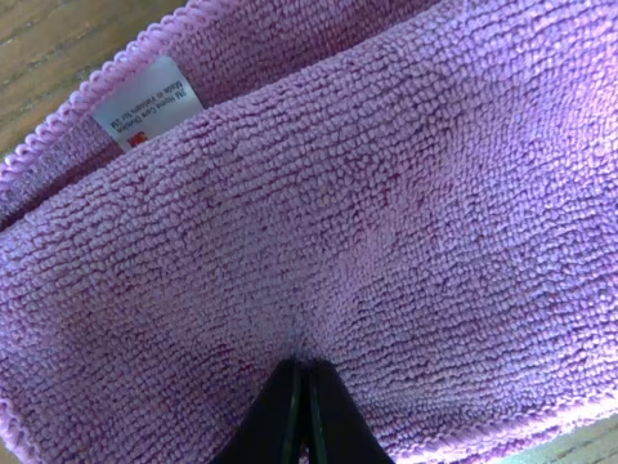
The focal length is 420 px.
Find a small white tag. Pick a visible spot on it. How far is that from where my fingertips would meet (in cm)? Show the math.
Where the fingertips would meet: pixel (298, 381), depth ≈ 9.5 cm
Small white tag: pixel (153, 102), depth ≈ 8.8 cm
Forward = object depth − fingertip depth = 8.8 − 9.5 = -0.7 cm
Right of the fingertips ≈ -3.0 cm
Down from the fingertips ≈ -6.1 cm
Total distance = √(forward² + right² + down²) = √((-0.7)² + (-3.0)² + (-6.1)²) = 6.8 cm
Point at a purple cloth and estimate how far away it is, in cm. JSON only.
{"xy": [417, 217], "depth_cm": 8.7}
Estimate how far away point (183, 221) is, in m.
0.08
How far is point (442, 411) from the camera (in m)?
0.09
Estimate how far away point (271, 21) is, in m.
0.09
